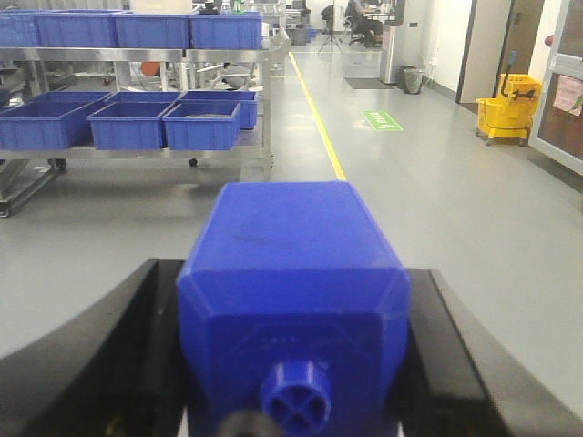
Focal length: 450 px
[request] hey which is further back, pixel x=16, y=123 or pixel x=322, y=271
a) pixel x=322, y=271 b) pixel x=16, y=123
[reply] b)
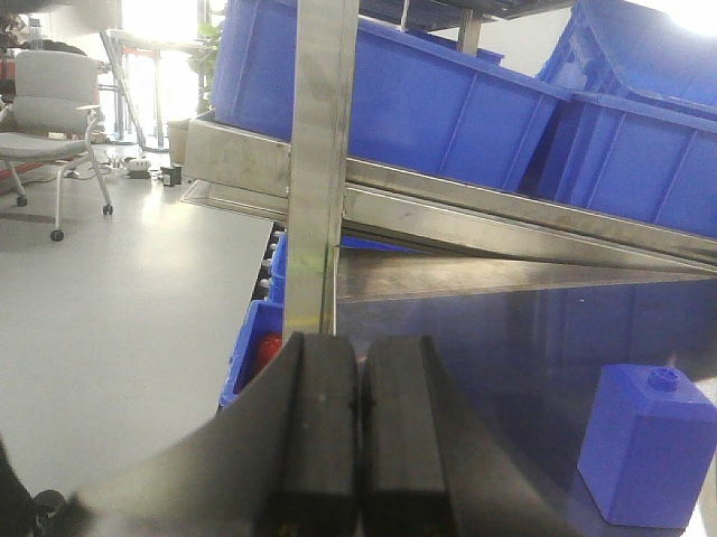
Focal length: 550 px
[request] hey which is further back, pixel x=505, y=169 or the office chair at x=50, y=112
a) the office chair at x=50, y=112 b) pixel x=505, y=169
[reply] a)
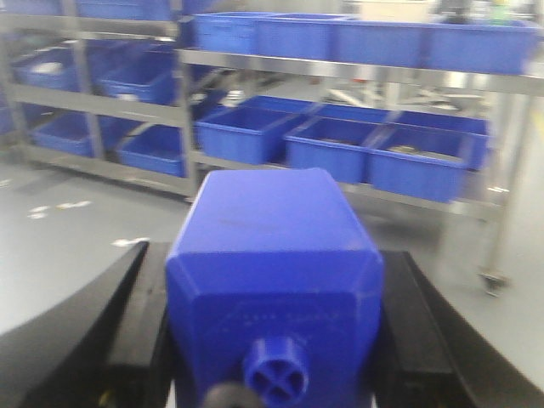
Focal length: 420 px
[request] hey which is further back, the small round stud at x=276, y=383 or pixel x=76, y=236
a) pixel x=76, y=236 b) the small round stud at x=276, y=383
[reply] a)
